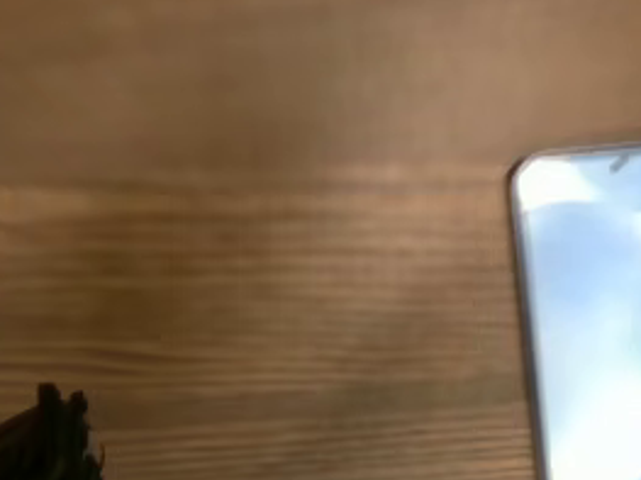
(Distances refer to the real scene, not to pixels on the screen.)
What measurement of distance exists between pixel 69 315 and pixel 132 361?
0.02 metres

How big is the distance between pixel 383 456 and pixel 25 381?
11.6 centimetres

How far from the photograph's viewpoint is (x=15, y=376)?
27.3cm

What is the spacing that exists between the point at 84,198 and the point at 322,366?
9.4cm

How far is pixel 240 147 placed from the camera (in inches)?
10.57

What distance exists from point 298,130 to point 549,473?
5.67 inches

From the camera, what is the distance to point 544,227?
261mm

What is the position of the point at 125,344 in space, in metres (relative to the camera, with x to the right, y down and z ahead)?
(-0.060, 0.033, 0.272)

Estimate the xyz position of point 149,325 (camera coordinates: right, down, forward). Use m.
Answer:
(-0.053, 0.027, 0.272)

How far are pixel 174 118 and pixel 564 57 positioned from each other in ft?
0.44

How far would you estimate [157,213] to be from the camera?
0.885 feet

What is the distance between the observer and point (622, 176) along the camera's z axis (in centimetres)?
25.9

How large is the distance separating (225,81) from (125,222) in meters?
0.06

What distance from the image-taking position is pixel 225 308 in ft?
0.89

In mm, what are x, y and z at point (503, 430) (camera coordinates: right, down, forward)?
(63, 66, 273)

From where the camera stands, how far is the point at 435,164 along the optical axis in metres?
0.27

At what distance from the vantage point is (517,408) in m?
0.27

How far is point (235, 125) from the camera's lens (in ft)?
0.88
